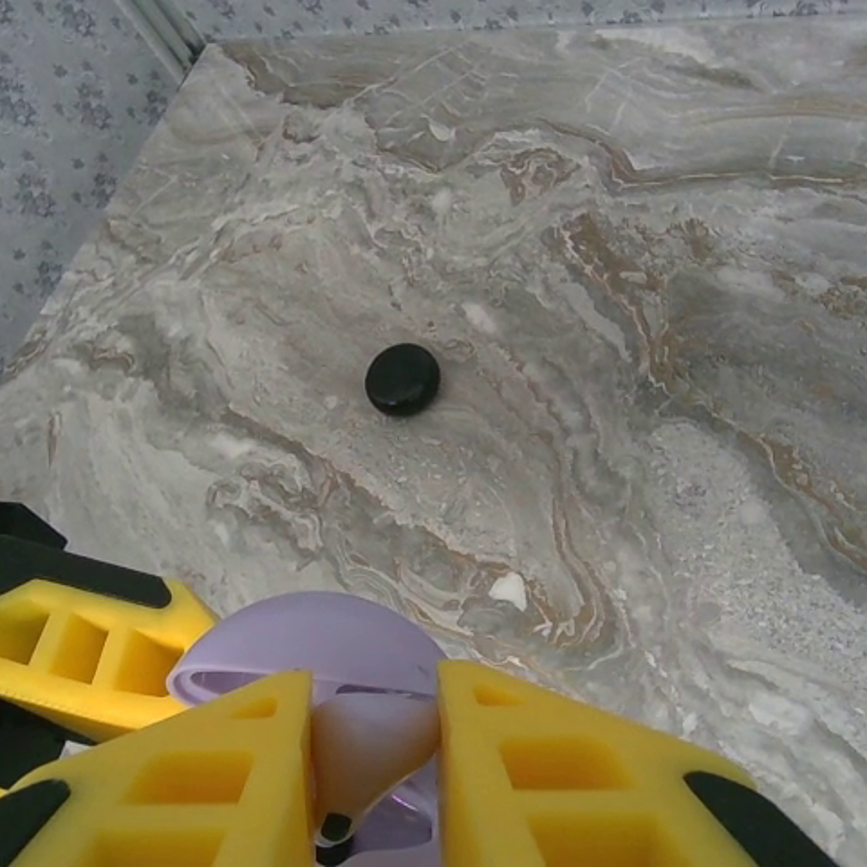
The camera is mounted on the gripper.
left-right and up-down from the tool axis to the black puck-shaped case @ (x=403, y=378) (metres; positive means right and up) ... (0.023, -0.086)
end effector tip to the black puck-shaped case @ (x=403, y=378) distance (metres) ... 0.359
